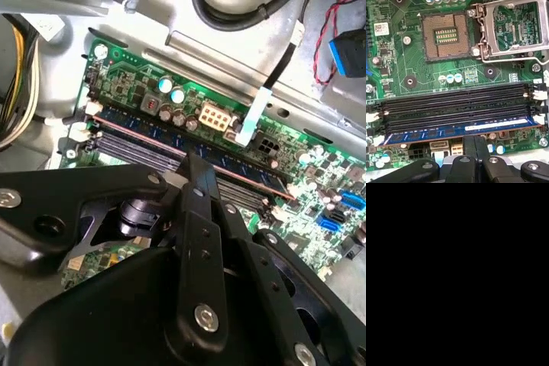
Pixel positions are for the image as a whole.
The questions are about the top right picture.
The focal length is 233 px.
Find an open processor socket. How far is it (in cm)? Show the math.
Location: (445, 39)
Endpoints: (443, 14), (448, 58)
Size in the image = sqrt((448 - 443)^2 + (58 - 14)^2) = 44 px
Actual size ≈ 4.1 cm
Distance = focal length * actual size / size in the image = 233 * 4.1 / 44 = 21.7 cm
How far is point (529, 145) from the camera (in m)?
0.224
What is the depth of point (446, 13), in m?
0.212
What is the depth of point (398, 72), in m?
0.216
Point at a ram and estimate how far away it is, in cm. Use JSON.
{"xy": [458, 131], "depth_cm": 20.3}
